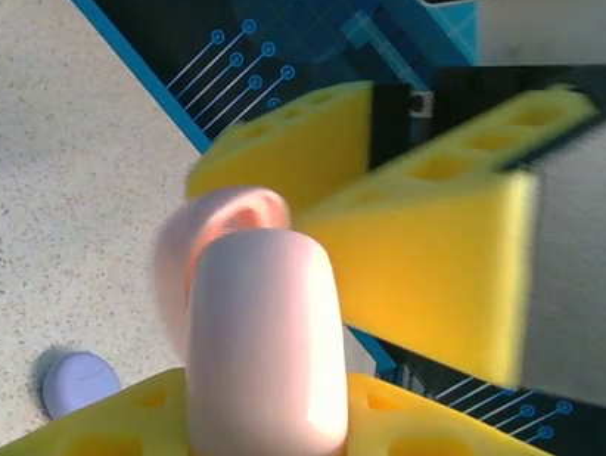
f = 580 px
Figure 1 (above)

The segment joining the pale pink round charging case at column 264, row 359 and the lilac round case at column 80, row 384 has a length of 0.301 metres.
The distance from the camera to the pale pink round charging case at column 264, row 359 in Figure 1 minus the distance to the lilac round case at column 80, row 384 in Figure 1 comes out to -0.263 metres.
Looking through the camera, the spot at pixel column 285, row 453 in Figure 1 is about 0.063 metres away.
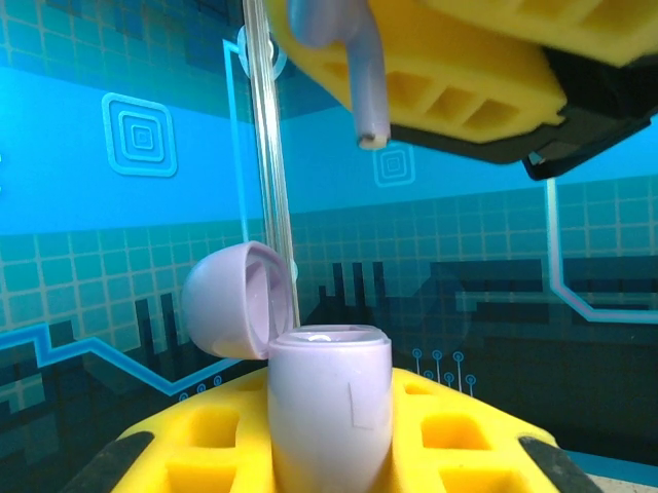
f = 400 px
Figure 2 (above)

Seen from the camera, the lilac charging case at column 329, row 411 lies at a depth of 0.054 metres.
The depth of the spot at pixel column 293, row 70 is 0.788 metres.
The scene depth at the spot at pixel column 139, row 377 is 0.570 metres.
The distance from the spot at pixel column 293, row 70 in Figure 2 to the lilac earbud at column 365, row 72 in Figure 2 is 0.793 metres.
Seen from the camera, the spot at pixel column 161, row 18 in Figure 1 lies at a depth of 0.707 metres.
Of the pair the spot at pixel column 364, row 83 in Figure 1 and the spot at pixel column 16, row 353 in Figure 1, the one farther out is the spot at pixel column 16, row 353 in Figure 1.
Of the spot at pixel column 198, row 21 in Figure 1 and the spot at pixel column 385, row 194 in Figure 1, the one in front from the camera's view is the spot at pixel column 385, row 194 in Figure 1.
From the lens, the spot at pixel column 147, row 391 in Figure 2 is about 0.580 metres away.
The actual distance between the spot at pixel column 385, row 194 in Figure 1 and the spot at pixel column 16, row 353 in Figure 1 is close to 0.306 metres.
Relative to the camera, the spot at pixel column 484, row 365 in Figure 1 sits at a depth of 0.094 metres.
